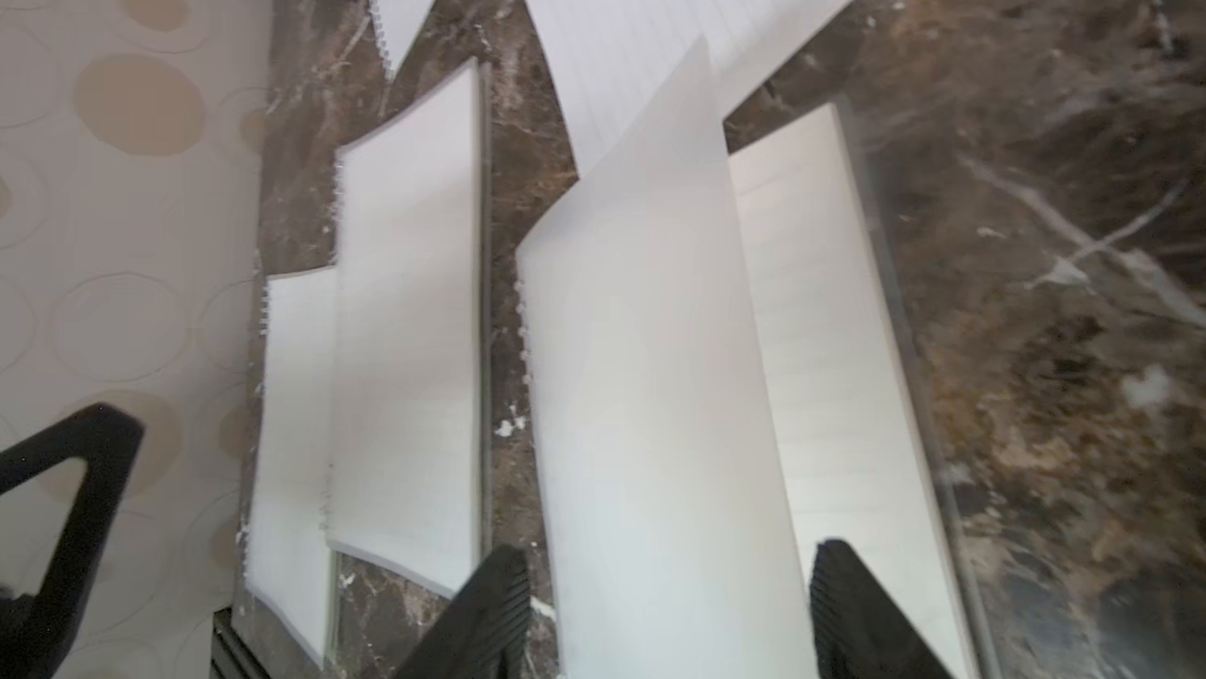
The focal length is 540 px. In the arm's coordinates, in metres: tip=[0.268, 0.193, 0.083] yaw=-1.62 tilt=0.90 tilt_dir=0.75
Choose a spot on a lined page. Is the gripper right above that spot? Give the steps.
Lined page: at (852, 457)
Going straight down, the gripper lands at: (851, 485)
Error right in the image ≈ 0.001 m
Error up in the image ≈ 0.007 m
Image right, in the arm's axes = (cos(yaw), sin(yaw)) = (cos(-1.62), sin(-1.62)) = (-0.049, -0.999)
Image up, in the arm's axes = (-sin(yaw), cos(yaw)) = (0.999, -0.049)
Move = error right × image right + error up × image up = 0.001 × (-0.049, -0.999) + 0.007 × (0.999, -0.049) = (0.007, -0.001) m
Target = tip + move = (0.268, 0.193) + (0.007, -0.001) = (0.275, 0.192) m
Length of the move = √(0.007² + (-0.001)²) = 0.007 m
Lined up (within 0.02 m)? 0.007 < 0.02, so yes
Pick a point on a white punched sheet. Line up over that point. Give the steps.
White punched sheet: at (405, 500)
Going straight down, the gripper lands at: (851, 485)
Error right in the image ≈ -0.257 m
Error up in the image ≈ -0.051 m
Image right, in the arm's axes = (cos(yaw), sin(yaw)) = (cos(-1.62), sin(-1.62)) = (-0.049, -0.999)
Image up, in the arm's axes = (-sin(yaw), cos(yaw)) = (0.999, -0.049)
Move = error right × image right + error up × image up = -0.257 × (-0.049, -0.999) + (-0.051) × (0.999, -0.049) = (-0.038, 0.259) m
Target = tip + move = (0.268, 0.193) + (-0.038, 0.259) = (0.230, 0.452) m
Length of the move = √((-0.038)² + 0.259²) = 0.262 m
Lined up already (within 0.02 m)? 0.262 ≥ 0.02, so no
